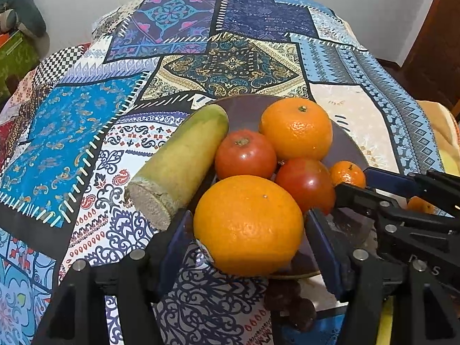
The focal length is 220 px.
Q: To shift a zoomed-in viewing window from the mandarin located at x=297, y=126 over to the yellow-green log fruit located at x=163, y=187, would the window move right or left?
A: left
B: right
A: A
Q: From the camera's viewpoint, should the yellow-green log fruit located at x=163, y=187 be moved left or right to close the sideways gap to the mandarin located at x=297, y=126?
A: right
B: left
A: A
Q: If the camera's far clipping plane were pulled steadily inward, which of the mandarin located at x=297, y=126 or the yellow-green log fruit located at x=163, y=187 would get clipped first?
A: the mandarin
B: the yellow-green log fruit
A: A
Q: If rows were numbered upward starting from the bottom edge, which of the mandarin located at x=297, y=126 or the yellow-green log fruit located at x=163, y=187 would be in a higher-numbered row?
A: the yellow-green log fruit
B: the mandarin
A: B
Q: If a cord tied at the lens exactly reached the yellow-green log fruit located at x=163, y=187, would it be too short for the mandarin located at x=297, y=126?
A: no
B: yes
A: B
